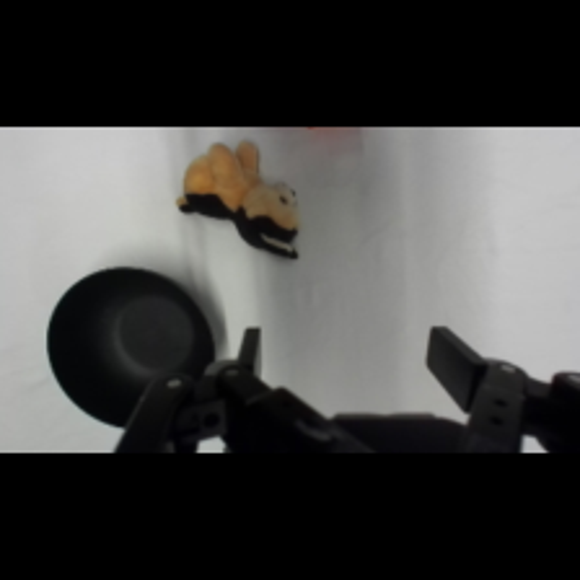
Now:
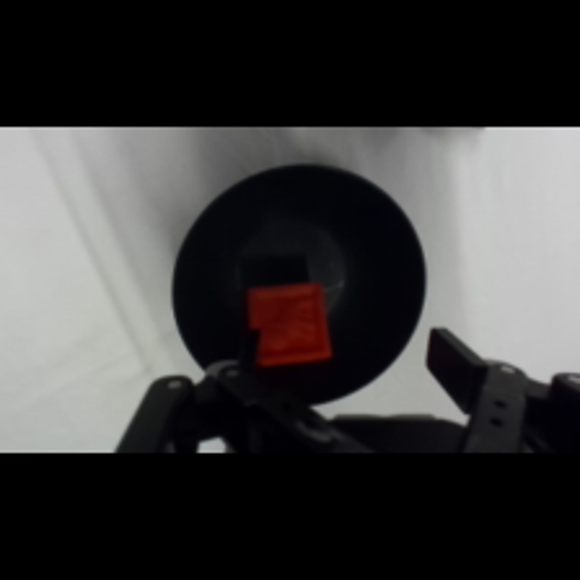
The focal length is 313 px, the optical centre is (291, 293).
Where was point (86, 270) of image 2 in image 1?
[20, 303]
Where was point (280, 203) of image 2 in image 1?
[147, 284]
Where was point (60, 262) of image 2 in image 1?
[5, 295]
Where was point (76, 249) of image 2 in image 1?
[17, 289]
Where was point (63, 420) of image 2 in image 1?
out of view
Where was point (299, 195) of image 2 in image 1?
[155, 282]
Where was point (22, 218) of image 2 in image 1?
out of view
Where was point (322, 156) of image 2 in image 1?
[185, 258]
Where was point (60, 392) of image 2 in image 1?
out of view
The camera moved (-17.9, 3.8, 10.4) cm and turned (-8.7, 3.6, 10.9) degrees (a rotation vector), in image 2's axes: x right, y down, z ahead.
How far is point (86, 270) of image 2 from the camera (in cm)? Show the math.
Match in image 1: (20, 303)
Lens distortion: small
With the camera's turn undone = (20, 303) rotated by (8.7, -3.6, -10.9) degrees = (-12, 311)
Shift in x = -12 - 86 = -98 px
Pixels from centre = -12 - 291 = -303 px
Depth = (focal length * move right - pixels from centre * move ahead) / shift = (313 * (-17.9) - (-303) * 10.4) / (-98) = (-5602.7 - (-3151.2)) / (-98) = -2451.5 / (-98) = 25.0 cm
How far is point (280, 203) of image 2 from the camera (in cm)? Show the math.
Match in image 1: (147, 284)
Lens distortion: small
With the camera's turn undone = (147, 284) rotated by (8.7, -3.6, -10.9) degrees = (117, 266)
Shift in x = 117 - 280 = -163 px
Pixels from centre = 117 - 291 = -174 px
Depth = (focal length * move right - pixels from centre * move ahead) / shift = (313 * (-17.9) - (-174) * 10.4) / (-163) = (-5602.7 - (-1809.6)) / (-163) = -3793.1 / (-163) = 23.3 cm
